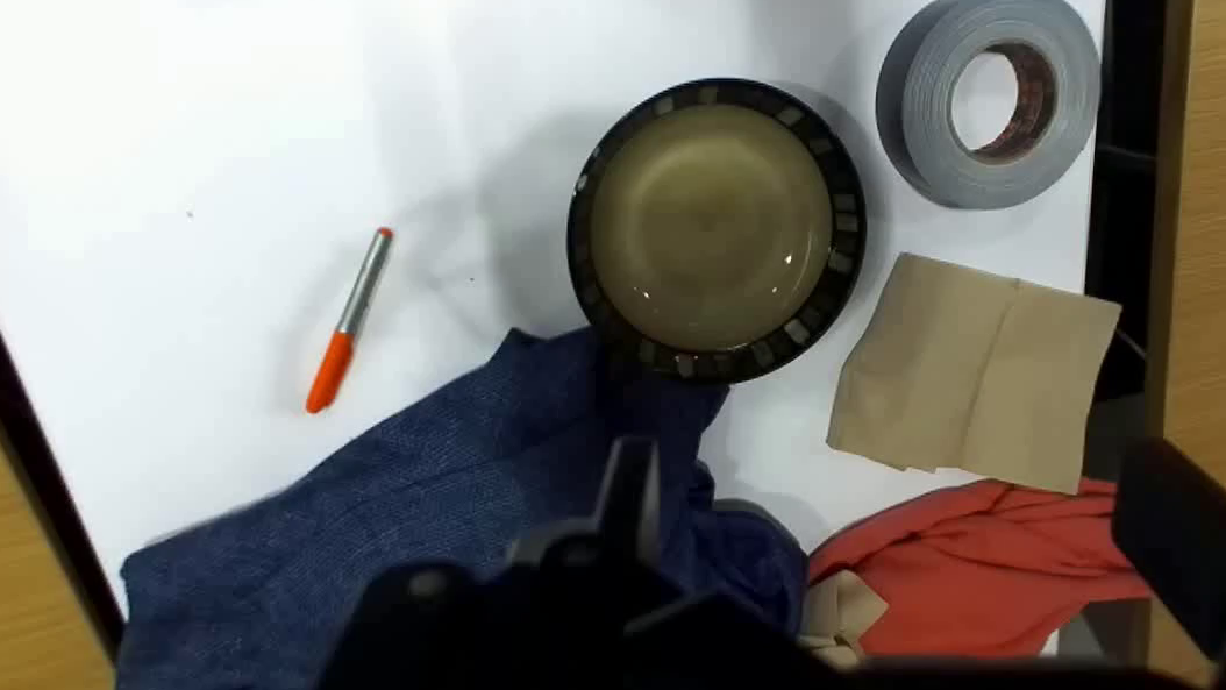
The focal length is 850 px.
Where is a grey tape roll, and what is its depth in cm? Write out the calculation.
Location: (1066, 45)
Opposite edges: (876, 97), (1099, 97)
Size in pixels = 1099 - 876 = 223 px
True size ≈ 15.7 cm
Depth = focal length · true size / size in pixels = 850 · 15.7 / 223 = 59.8 cm
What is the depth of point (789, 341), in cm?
61.6
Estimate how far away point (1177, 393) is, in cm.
68.5
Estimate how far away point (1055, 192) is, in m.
0.676
